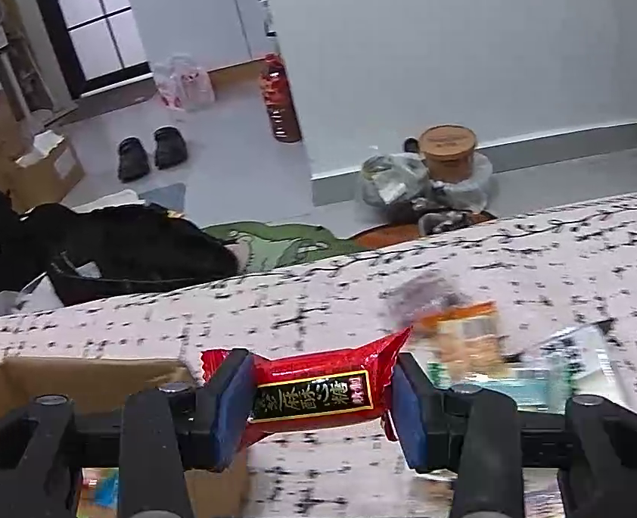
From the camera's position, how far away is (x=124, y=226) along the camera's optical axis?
1181mm

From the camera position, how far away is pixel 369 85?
1.354 metres

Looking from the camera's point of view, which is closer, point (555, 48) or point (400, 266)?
point (400, 266)

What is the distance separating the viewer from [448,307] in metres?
0.374

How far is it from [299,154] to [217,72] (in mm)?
1034

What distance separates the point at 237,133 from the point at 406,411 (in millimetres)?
2000

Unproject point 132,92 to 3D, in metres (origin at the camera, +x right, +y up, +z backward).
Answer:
(-1.027, 0.901, -2.891)

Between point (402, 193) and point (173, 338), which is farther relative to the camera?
point (402, 193)

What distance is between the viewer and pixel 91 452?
8.8 centimetres

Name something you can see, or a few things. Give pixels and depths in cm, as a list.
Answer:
- red candy bar [312,399]: 13.0 cm

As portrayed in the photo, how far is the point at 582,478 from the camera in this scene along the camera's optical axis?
7.2 centimetres

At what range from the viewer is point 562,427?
8.6 cm

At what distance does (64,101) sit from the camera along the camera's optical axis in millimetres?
3039

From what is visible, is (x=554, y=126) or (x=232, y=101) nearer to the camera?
(x=554, y=126)

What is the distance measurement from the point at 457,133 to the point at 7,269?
4.020 ft

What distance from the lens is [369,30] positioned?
1.272 metres

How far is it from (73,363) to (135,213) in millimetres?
967

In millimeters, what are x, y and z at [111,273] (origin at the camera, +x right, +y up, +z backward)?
(-410, -32, -1070)
